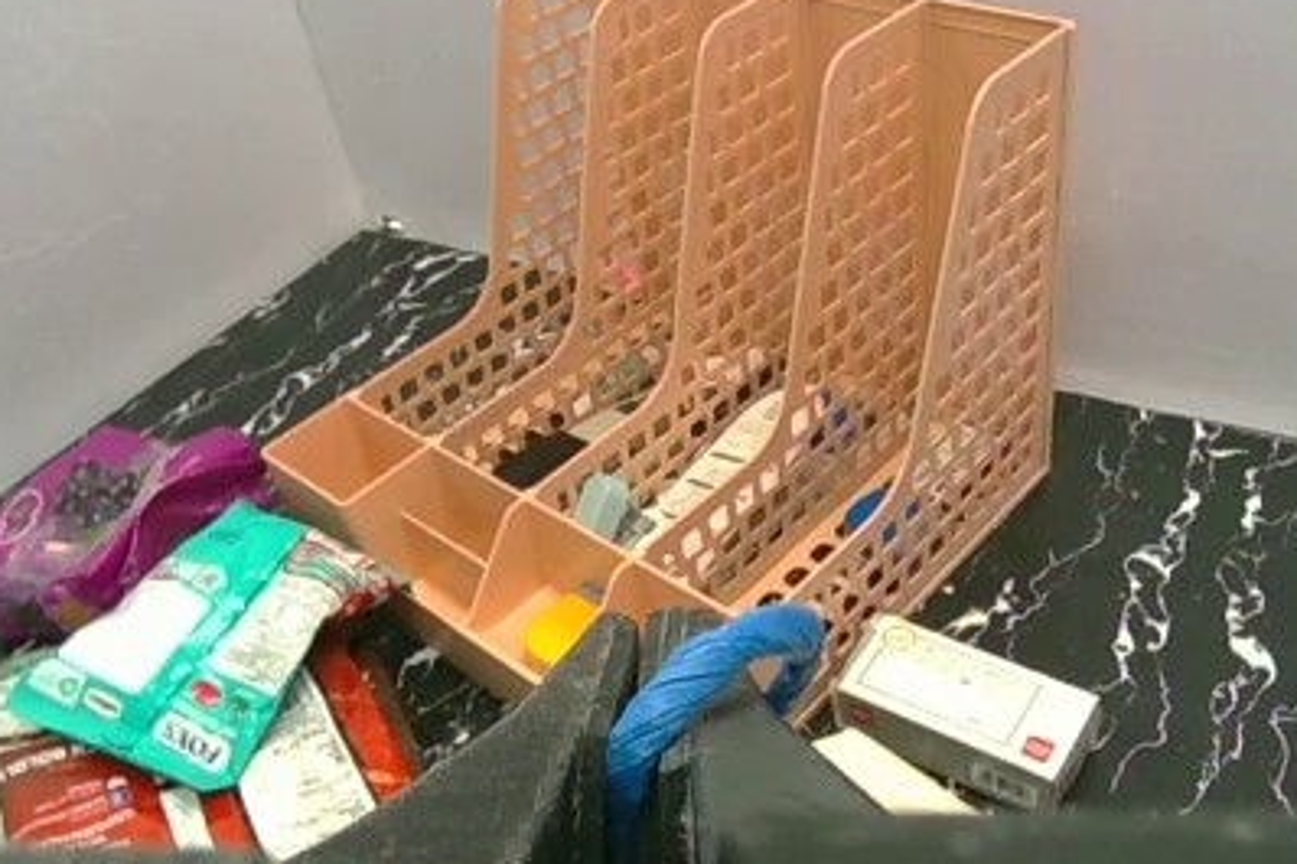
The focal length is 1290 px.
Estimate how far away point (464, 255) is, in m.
1.048
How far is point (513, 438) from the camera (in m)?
0.744
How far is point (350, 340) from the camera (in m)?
0.973
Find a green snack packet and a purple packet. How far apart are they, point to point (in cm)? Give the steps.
Green snack packet: at (167, 686), depth ≈ 61.6 cm
Purple packet: at (50, 559), depth ≈ 71.0 cm
Difference across the image ≈ 12.0 cm
Depth difference = 71.0 - 61.6 = 9.4 cm
Straight-line distance = √(difference across the image² + depth difference²) = √(12.0² + 9.4²) = 15.2 cm
